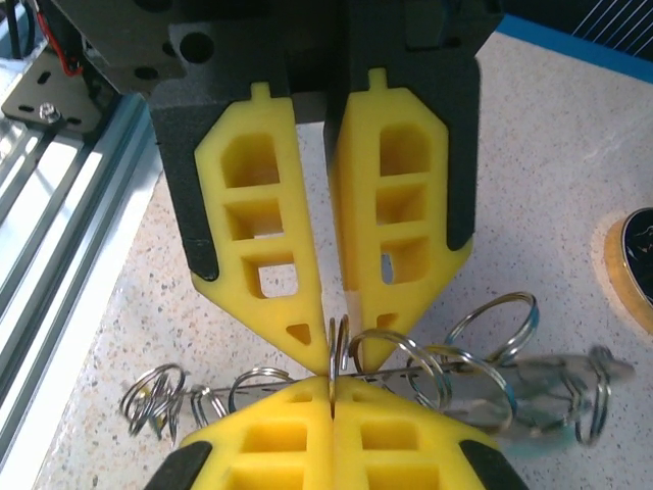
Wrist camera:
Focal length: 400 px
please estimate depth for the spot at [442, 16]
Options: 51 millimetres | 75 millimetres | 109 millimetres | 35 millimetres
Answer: 75 millimetres
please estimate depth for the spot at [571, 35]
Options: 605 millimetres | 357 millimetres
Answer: 605 millimetres
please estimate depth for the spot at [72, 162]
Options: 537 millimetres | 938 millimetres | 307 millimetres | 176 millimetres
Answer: 307 millimetres
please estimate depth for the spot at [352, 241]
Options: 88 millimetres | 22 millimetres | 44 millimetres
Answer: 88 millimetres
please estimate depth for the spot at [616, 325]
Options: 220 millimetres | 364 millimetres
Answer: 364 millimetres
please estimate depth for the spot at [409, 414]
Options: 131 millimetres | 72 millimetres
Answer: 72 millimetres
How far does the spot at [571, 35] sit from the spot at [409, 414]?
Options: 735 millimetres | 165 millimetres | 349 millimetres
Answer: 735 millimetres
